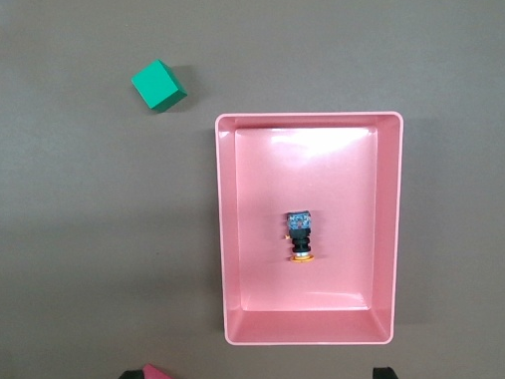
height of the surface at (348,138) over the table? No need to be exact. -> 0.00 meters
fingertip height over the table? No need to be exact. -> 0.46 meters
